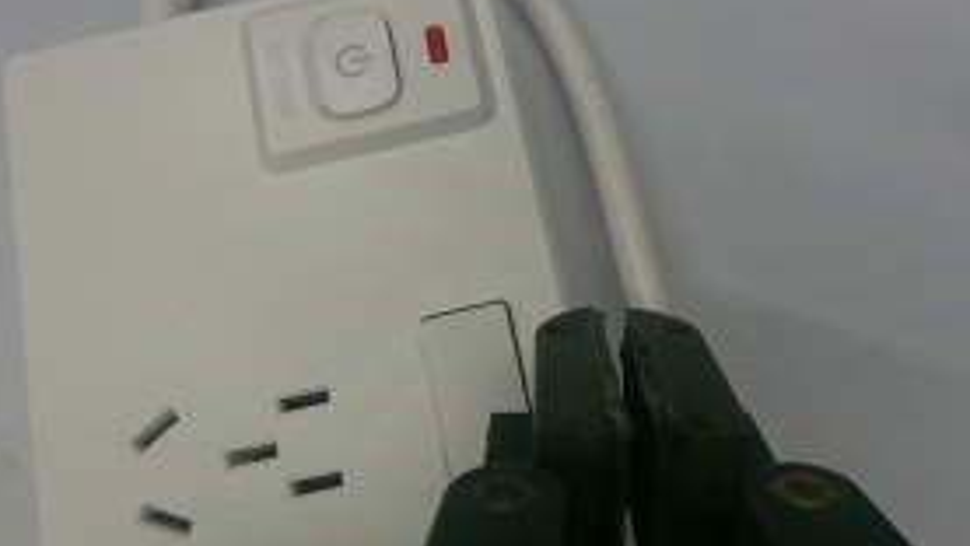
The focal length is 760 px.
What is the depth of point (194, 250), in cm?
12.0
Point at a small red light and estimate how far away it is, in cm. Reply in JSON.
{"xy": [435, 33], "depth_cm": 12.1}
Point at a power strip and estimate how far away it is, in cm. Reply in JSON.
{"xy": [292, 285], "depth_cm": 11.7}
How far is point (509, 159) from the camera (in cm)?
11.8
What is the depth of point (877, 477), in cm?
13.0
